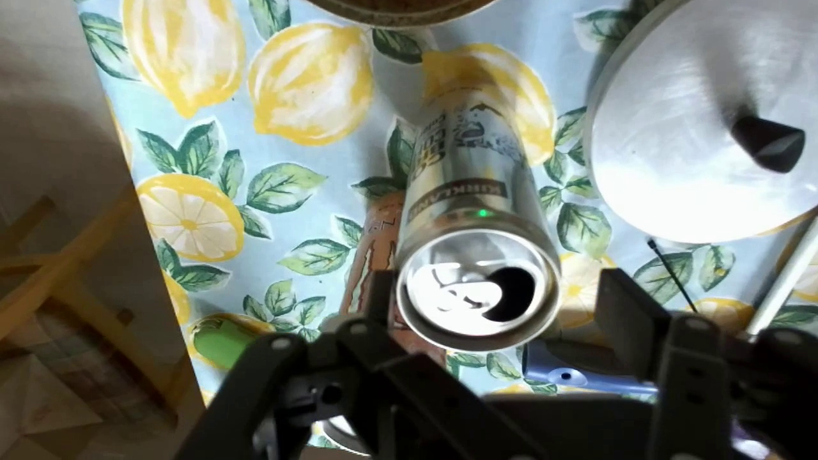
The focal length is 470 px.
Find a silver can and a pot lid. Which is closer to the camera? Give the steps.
Silver can: at (478, 262), depth ≈ 14.7 cm
Pot lid: at (703, 158), depth ≈ 25.8 cm
Comparison: 14.7 < 25.8
Closer to the camera: silver can
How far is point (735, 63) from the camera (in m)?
0.229
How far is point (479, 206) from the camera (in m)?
0.146
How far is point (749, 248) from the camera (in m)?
0.318
